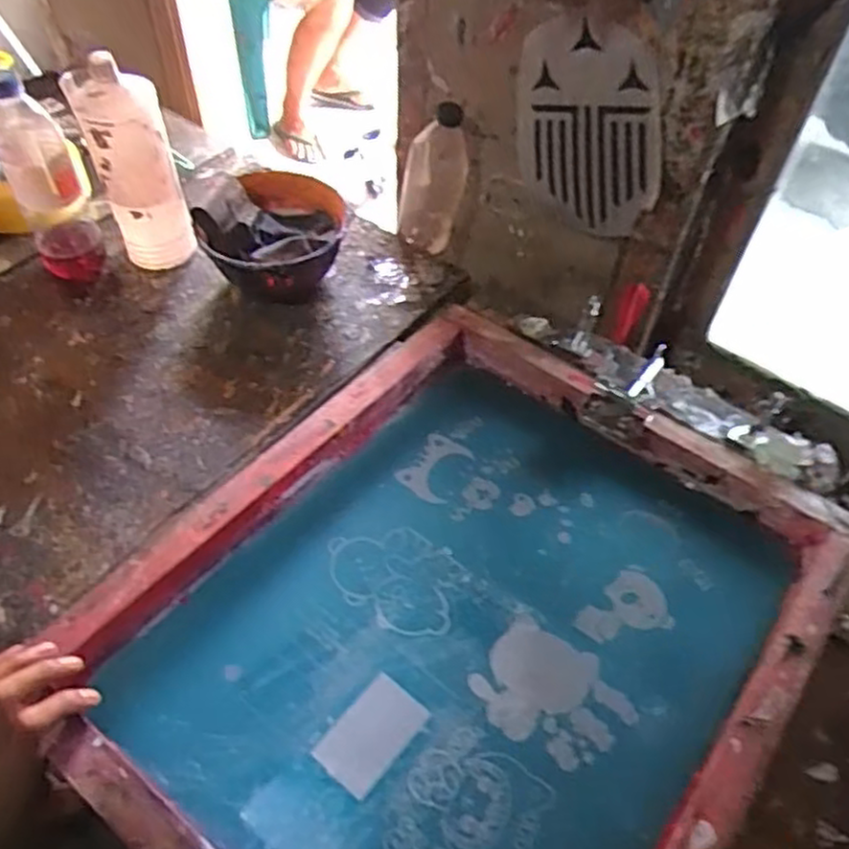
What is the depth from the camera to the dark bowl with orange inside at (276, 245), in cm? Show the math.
Edge pixels: (191, 218), (347, 218)
Physical size across the line of sight ≈ 18.2 cm
Apparent size = 347 - 191 = 156 px
Focal length ≈ 730 px
Depth = focal length × physical size / apparent size = 730 × 18.2 / 156 = 85.2 cm
